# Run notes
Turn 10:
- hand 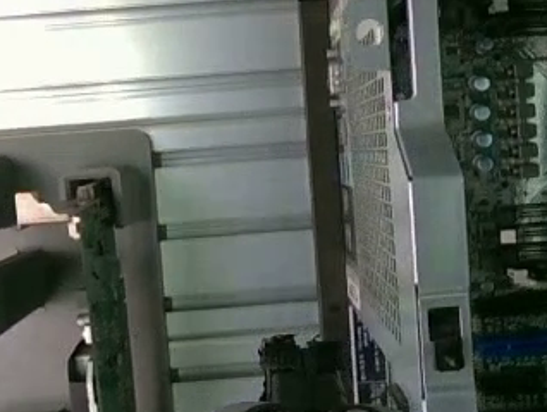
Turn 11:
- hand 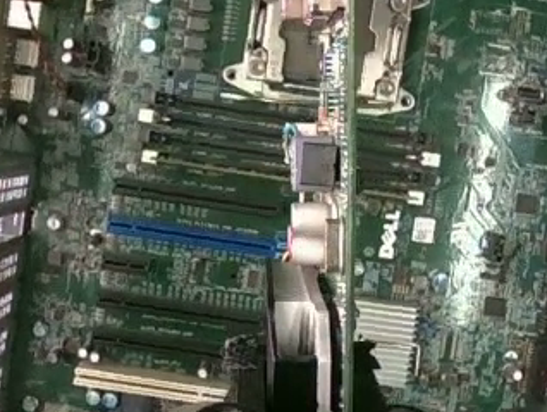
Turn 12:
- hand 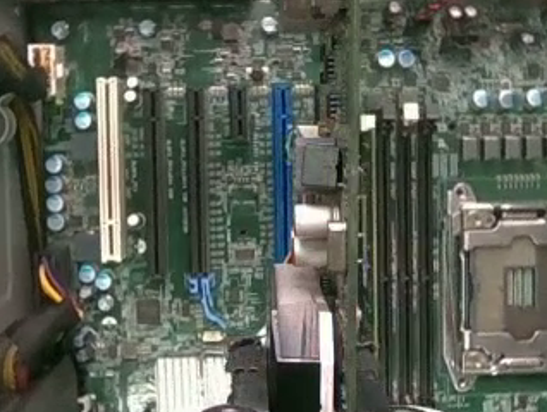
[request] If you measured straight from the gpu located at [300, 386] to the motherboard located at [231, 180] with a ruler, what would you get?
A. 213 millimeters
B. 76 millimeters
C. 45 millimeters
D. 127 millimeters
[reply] A.
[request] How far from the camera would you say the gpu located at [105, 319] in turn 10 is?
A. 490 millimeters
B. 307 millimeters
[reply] B.
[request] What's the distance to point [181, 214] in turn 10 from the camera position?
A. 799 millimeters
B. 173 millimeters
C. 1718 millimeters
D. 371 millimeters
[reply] D.
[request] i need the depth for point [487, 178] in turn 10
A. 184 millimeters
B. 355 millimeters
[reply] B.
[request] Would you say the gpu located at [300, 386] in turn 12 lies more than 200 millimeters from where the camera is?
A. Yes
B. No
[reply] B.
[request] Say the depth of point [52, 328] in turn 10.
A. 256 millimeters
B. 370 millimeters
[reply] B.
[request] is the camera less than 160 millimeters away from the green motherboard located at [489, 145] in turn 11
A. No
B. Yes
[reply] A.
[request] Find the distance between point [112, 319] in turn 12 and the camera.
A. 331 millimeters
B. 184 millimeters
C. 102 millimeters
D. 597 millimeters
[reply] A.
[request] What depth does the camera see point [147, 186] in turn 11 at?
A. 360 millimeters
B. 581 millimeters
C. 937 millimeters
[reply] A.
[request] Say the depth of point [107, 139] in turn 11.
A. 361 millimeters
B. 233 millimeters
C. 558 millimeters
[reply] A.
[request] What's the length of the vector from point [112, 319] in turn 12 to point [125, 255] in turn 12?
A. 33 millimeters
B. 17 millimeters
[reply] A.
